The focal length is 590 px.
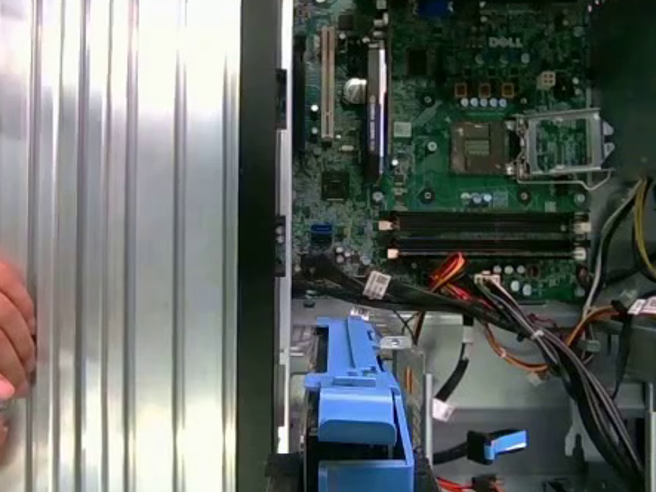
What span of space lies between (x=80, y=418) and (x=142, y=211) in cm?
17.5

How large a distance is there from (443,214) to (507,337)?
112 mm

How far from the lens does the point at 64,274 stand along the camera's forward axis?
46.7cm

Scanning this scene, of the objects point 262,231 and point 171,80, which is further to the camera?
point 171,80

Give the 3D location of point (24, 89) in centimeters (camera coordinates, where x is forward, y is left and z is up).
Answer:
(46.9, 24.7, 12.7)

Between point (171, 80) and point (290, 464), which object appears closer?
point (290, 464)

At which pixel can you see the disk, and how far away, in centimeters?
[359, 426], 13.3 centimeters

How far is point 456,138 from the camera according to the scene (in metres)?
0.456

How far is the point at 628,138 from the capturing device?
0.411 m

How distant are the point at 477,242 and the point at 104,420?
325 mm

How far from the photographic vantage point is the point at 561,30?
46.0cm

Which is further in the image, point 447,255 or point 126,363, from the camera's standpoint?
point 126,363

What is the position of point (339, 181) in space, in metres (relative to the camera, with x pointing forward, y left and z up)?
(0.453, -0.009, 0.049)

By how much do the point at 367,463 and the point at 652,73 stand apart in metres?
0.362

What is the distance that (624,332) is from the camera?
38.4 cm

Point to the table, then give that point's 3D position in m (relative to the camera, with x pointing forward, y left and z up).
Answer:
(139, 181), at (0.469, 0.151, 0.052)

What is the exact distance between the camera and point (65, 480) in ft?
1.519

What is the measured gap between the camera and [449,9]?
453 millimetres

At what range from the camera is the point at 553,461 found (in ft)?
1.544
